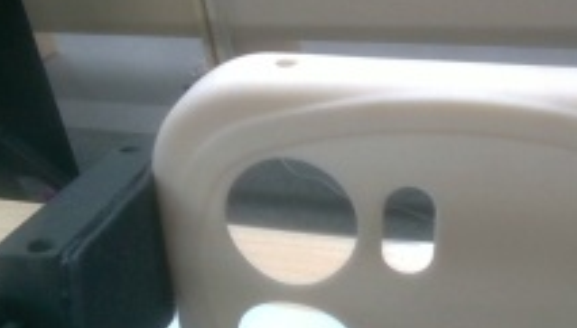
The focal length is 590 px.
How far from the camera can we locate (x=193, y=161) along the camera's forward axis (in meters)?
0.081

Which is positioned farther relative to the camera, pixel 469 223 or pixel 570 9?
pixel 570 9

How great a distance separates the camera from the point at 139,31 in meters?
1.877

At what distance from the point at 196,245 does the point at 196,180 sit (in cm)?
1.0

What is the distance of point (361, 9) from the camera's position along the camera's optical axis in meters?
1.588

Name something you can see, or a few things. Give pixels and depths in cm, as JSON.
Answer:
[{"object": "cream phone case", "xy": [472, 250], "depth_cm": 7.4}]

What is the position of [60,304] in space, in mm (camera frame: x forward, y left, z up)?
(71, 25, -15)

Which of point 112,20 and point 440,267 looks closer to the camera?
point 440,267

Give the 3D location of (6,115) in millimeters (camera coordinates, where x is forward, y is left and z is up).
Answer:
(1515, 661, 121)

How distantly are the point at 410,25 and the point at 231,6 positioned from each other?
52.3cm

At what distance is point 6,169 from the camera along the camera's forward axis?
1.591m

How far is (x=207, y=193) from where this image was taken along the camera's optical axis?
0.271 feet

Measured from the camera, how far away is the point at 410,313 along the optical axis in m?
0.081

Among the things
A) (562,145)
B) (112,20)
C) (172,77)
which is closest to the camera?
(562,145)

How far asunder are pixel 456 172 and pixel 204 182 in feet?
0.110

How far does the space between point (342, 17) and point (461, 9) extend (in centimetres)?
33.4

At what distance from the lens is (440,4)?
1.500 m

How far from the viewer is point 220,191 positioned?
0.082m
